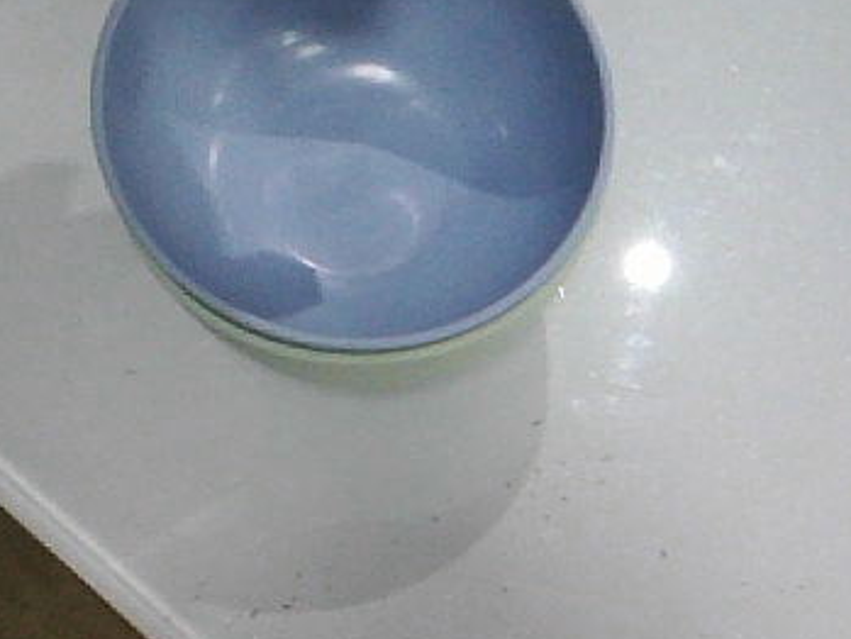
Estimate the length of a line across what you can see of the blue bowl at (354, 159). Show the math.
Actual span ≈ 13.2 cm
Edges: (97, 146), (605, 96)
Apparent span = √((605 − 97)² + (146 − 96)²) = 510 px
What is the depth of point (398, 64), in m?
0.37
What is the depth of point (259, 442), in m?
0.35
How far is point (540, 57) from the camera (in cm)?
34.1
